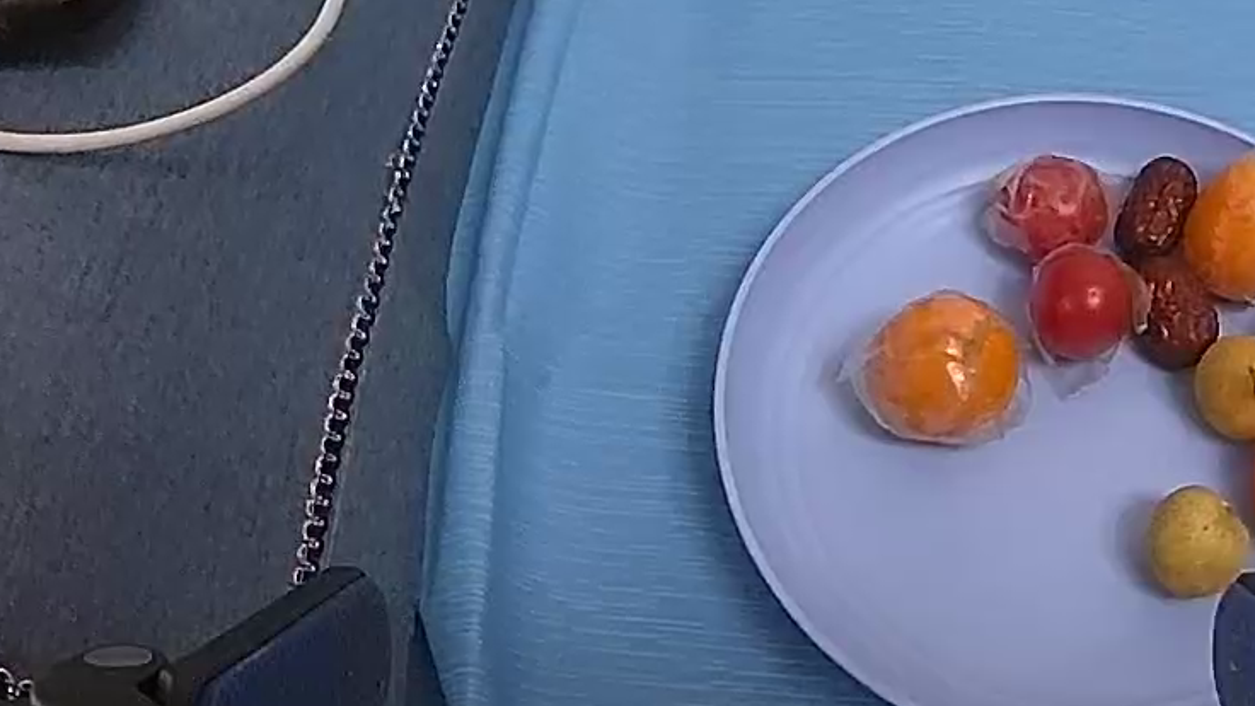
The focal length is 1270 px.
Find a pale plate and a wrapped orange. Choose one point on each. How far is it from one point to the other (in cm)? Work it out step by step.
Pale plate: pixel (983, 655), depth: about 29.4 cm
Wrapped orange: pixel (936, 367), depth: about 30.5 cm
Difference across the image: about 7.0 cm
Depth difference = 30.5 - 29.4 = 1.1 cm
Total distance = sqrt(difference across the image^2 + depth difference^2) = sqrt(7.0^2 + 1.1^2) = 7.1 cm
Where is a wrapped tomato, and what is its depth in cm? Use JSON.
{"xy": [1081, 300], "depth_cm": 32.2}
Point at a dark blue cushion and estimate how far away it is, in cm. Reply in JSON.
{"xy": [164, 243], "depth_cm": 24.2}
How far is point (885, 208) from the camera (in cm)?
36.0
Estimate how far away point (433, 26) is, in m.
0.371
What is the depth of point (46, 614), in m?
0.198
